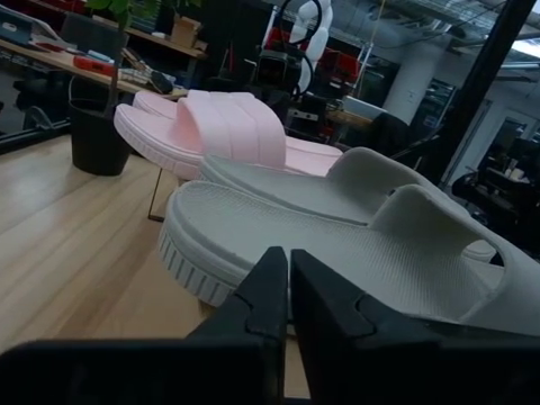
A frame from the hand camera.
> What depth would a depth sensor at the camera report for the spot at pixel x=296, y=38? Round it.
8 ft
> The spot at pixel x=20, y=115 closer than the spot at pixel x=33, y=320?
no
> closer to camera: the spot at pixel x=511, y=75 or the spot at pixel x=344, y=258?
the spot at pixel x=344, y=258
> For the spot at pixel x=154, y=44 and the spot at pixel x=46, y=53, whose distance to the camera is larger?
the spot at pixel x=154, y=44
> Find the distance between the spot at pixel x=344, y=258 and the spot at pixel x=46, y=53. Round it.
8 ft
> How far are the spot at pixel x=33, y=320 and the spot at pixel x=20, y=115 from each other? Round it.
11 ft
> Estimate how far the spot at pixel x=154, y=44 lies from the spot at pixel x=296, y=38 in the physical scene. Round it.
10 ft
